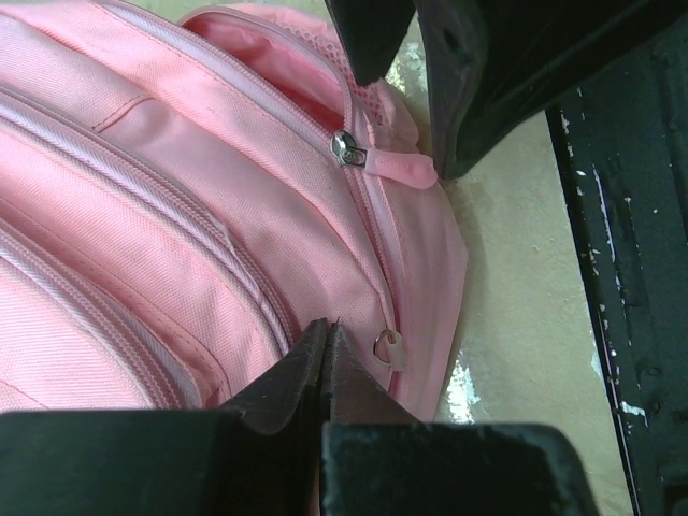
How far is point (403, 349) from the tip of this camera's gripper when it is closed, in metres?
0.03

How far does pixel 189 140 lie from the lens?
0.494 ft

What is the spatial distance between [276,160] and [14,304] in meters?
0.09

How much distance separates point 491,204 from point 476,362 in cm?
8.8

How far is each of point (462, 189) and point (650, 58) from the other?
10.0 cm

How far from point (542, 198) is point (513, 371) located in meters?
0.09

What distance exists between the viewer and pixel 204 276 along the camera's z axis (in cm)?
12.9

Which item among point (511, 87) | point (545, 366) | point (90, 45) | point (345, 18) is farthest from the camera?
point (545, 366)

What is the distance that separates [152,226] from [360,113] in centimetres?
8.9

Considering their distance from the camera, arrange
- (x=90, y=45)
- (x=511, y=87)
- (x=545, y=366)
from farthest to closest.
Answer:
1. (x=545, y=366)
2. (x=90, y=45)
3. (x=511, y=87)

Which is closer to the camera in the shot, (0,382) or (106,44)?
(0,382)

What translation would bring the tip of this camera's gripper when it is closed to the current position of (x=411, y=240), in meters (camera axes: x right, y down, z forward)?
(0.033, -0.033, 0.022)

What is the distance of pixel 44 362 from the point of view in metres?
0.12

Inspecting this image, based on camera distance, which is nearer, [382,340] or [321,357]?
[321,357]

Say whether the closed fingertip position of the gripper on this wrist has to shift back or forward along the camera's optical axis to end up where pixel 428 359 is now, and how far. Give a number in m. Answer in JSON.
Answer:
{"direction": "forward", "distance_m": 0.040}

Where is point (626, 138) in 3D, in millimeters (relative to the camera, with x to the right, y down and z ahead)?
(129, -58, 195)

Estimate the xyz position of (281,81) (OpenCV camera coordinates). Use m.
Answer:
(-0.032, -0.083, 0.193)

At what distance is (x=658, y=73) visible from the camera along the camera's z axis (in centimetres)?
18.7

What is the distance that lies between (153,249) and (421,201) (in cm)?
10.8

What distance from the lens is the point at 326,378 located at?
9.6 cm

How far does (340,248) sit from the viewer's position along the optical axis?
0.484ft

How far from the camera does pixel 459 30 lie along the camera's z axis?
0.243ft

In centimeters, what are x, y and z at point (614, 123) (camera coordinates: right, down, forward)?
(12.4, -6.5, 19.6)

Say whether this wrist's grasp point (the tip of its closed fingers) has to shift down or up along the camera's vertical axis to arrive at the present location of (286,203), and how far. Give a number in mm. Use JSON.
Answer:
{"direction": "up", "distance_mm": 45}

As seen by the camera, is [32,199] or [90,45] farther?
[90,45]

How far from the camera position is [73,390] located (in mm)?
119

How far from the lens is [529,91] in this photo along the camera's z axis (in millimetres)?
119
